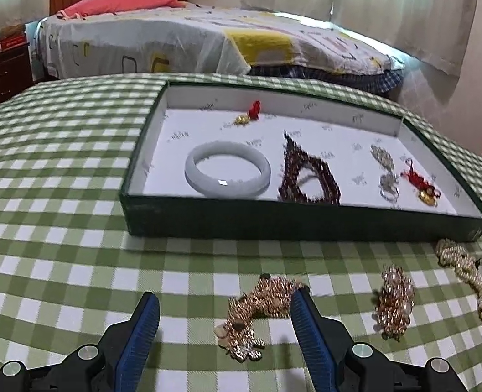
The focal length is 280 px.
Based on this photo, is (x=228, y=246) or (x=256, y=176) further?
(x=256, y=176)

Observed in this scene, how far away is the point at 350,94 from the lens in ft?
1.794

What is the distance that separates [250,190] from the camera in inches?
8.24

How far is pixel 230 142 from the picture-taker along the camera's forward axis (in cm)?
25.1

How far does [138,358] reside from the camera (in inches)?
3.03

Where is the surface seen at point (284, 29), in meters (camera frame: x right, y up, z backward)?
(0.167, 0.618, -0.894)

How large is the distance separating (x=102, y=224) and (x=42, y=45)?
211.3cm

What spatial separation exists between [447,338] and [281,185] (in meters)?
0.172

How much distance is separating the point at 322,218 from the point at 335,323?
0.295ft

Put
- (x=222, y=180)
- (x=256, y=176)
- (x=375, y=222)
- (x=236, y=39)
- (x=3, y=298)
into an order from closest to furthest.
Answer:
1. (x=3, y=298)
2. (x=375, y=222)
3. (x=222, y=180)
4. (x=256, y=176)
5. (x=236, y=39)

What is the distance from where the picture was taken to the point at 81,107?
31.6cm

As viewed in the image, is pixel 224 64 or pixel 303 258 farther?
pixel 224 64

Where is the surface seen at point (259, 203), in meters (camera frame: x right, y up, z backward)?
(0.010, -0.005, -0.157)

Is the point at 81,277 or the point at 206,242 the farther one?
the point at 206,242

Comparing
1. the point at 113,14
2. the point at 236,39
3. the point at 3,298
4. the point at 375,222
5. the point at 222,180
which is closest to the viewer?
the point at 3,298

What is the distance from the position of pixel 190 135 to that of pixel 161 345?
203mm

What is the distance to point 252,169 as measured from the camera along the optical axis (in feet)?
0.788

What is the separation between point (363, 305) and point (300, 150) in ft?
0.498

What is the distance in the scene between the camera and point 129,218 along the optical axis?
0.156 metres

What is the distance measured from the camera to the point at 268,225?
17.1cm

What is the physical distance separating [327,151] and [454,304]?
19.7cm

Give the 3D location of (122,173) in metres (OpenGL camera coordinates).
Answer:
(-0.097, 0.020, -0.216)

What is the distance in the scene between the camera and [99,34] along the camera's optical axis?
2.772 feet
